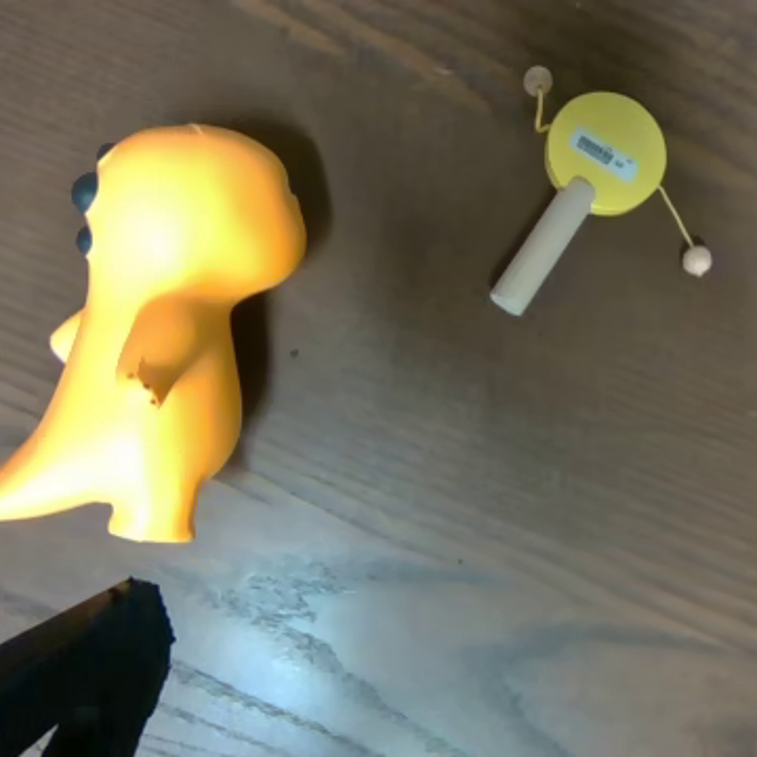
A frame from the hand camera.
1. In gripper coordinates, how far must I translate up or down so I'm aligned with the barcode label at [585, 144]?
The TCP, moving up or down in the gripper frame to center on the barcode label at [585, 144], needs to go 3.7 cm up.
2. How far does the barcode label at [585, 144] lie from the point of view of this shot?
27.4 cm.
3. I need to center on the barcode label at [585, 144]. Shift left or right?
Right, no doubt.
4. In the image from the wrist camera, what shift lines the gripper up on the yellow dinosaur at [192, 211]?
Shift it 9.0 cm to the left and 2.6 cm up.
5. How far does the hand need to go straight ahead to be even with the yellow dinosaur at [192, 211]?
14.3 cm from the fingertips.
